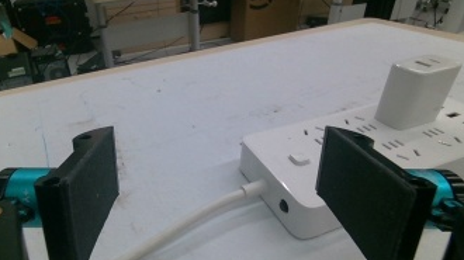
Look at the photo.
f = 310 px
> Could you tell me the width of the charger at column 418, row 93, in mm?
50
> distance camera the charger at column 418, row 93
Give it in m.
0.228
